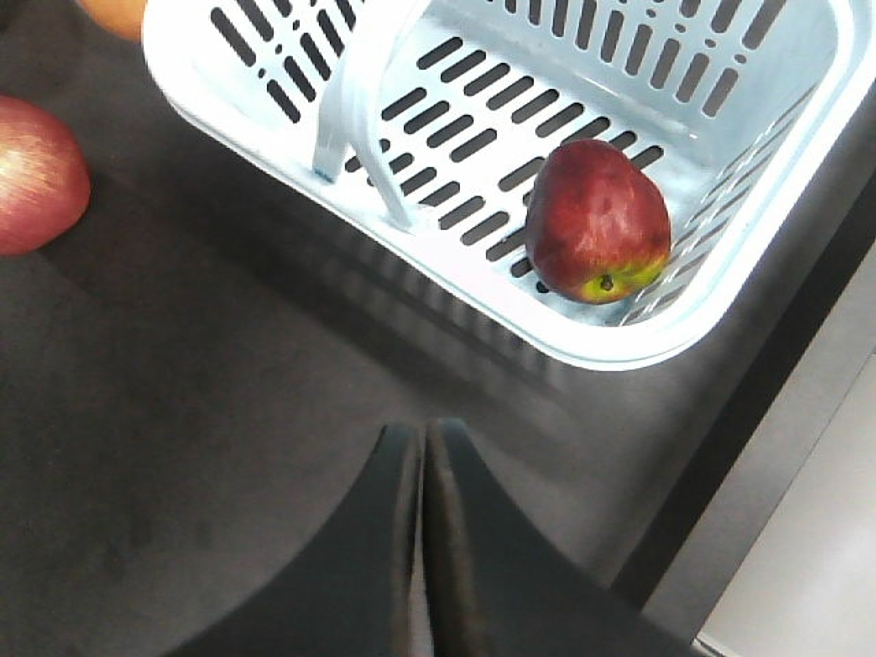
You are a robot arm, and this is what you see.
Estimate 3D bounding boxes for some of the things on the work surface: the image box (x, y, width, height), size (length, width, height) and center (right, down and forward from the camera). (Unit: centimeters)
1. red apple: [524, 140, 147, 164]; [7.7, 6.5, 7.7]; [7.8, -4.7, 35.7] cm

